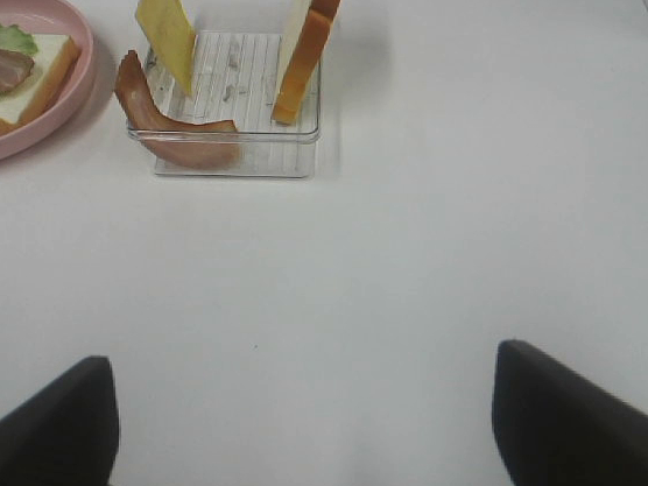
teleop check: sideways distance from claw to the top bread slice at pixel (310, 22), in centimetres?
Around 1.6 centimetres right.
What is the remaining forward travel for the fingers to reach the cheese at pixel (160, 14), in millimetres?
I'd say 386 millimetres.
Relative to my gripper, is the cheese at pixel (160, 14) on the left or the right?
Left.
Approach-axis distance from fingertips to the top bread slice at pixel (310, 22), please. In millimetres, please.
Estimated 309 millimetres.
